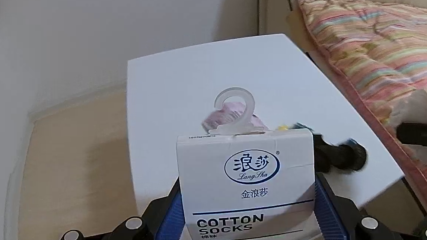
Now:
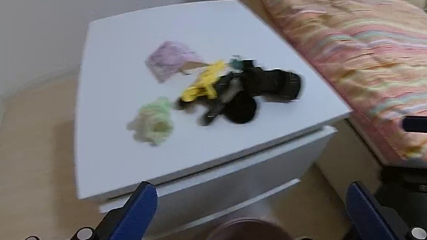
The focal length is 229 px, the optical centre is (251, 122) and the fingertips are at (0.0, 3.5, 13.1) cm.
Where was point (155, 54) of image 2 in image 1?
[212, 118]
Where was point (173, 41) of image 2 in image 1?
[231, 105]
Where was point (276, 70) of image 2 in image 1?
[344, 146]
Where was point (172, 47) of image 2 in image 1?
[231, 113]
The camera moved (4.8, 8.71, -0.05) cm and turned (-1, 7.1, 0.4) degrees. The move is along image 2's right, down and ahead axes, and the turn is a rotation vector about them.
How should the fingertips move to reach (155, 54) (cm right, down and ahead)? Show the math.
Same point in image 1: (212, 118)
Lens distortion: too large to triangulate
Depth: about 29.6 cm
Right of the camera: about -13.8 cm
Down from the camera: about -9.7 cm
Offset = (right, down, depth) - fingertips = (-13.8, -9.7, 29.6) - (0.0, 3.5, 13.1) = (-13.8, -13.2, 16.5) cm
Between the fingers? no
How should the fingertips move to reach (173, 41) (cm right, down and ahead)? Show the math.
Same point in image 1: (231, 105)
Lens distortion: too large to triangulate
Depth: about 30.6 cm
Right of the camera: about -11.5 cm
Down from the camera: about -11.7 cm
Offset = (right, down, depth) - fingertips = (-11.5, -11.7, 30.6) - (0.0, 3.5, 13.1) = (-11.5, -15.2, 17.5) cm
Between the fingers? no
